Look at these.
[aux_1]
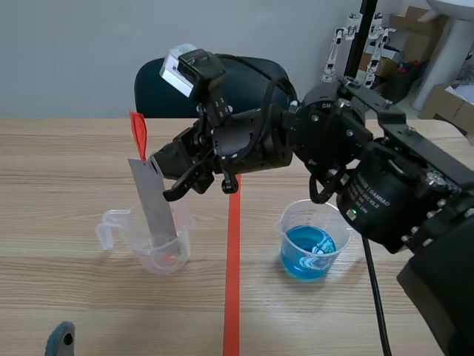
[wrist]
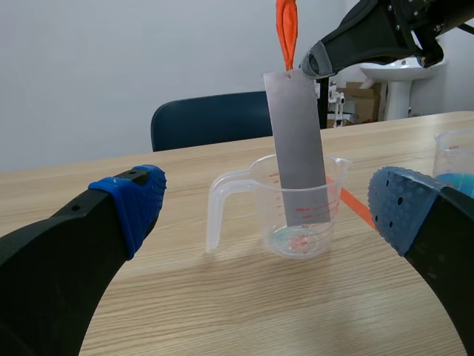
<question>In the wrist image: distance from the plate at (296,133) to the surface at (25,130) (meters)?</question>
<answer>1.346 m.</answer>
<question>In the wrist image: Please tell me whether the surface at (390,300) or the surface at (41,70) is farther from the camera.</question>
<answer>The surface at (41,70).</answer>
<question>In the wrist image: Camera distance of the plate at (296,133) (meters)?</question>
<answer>0.258 m.</answer>
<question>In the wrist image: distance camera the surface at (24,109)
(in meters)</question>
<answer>1.179 m.</answer>
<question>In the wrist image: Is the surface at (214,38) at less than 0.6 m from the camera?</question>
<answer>No.</answer>
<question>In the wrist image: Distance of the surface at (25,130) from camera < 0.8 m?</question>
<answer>No.</answer>
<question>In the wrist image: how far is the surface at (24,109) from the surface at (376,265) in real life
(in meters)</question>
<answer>1.407 m.</answer>
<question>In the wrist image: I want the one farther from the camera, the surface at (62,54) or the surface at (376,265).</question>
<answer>The surface at (62,54).</answer>
